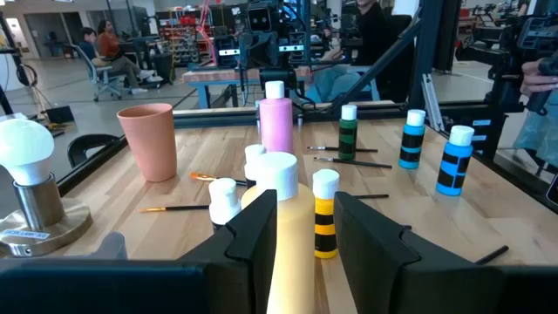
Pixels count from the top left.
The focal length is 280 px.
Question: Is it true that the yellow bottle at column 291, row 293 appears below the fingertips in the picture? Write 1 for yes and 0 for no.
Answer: 1

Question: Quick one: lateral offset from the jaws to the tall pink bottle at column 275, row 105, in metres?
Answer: left: 0.018 m

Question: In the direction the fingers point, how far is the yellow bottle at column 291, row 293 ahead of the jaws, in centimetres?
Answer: 5.1 cm

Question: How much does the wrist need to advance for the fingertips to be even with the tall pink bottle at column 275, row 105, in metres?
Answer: 0.313 m

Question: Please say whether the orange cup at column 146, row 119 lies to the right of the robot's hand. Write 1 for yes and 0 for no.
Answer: 0

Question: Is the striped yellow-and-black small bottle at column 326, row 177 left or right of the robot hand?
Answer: right

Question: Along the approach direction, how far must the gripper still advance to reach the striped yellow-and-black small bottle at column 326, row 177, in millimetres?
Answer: 164 mm

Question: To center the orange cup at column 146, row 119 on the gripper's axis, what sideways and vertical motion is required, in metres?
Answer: left: 0.219 m and down: 0.034 m

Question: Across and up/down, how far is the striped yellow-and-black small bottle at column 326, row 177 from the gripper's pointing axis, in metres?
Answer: right: 0.035 m and down: 0.058 m

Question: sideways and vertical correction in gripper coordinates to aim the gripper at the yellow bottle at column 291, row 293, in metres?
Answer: left: 0.003 m and down: 0.094 m

